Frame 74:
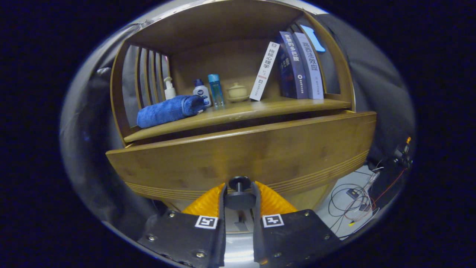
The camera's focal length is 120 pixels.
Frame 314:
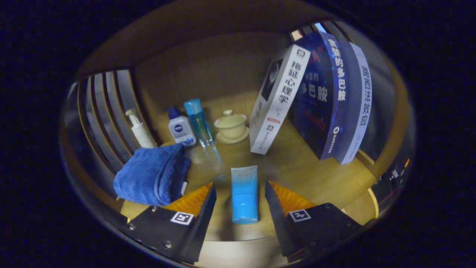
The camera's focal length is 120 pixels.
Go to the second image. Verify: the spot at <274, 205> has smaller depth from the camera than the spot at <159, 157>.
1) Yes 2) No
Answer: 1
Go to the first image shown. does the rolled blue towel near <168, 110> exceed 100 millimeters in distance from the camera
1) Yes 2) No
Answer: 1
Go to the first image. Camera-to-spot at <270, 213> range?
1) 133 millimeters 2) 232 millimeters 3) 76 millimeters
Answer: 3
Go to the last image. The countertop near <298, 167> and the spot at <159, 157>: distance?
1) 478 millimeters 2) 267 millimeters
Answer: 2
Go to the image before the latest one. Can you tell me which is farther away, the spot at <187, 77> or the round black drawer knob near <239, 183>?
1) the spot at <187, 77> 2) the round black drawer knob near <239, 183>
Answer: 1
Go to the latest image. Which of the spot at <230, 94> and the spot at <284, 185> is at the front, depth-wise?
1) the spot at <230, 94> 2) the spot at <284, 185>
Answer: 2
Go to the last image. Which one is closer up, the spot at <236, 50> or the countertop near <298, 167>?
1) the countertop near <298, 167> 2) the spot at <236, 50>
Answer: 1
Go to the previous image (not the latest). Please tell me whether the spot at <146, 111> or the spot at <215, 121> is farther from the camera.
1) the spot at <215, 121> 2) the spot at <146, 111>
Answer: 2
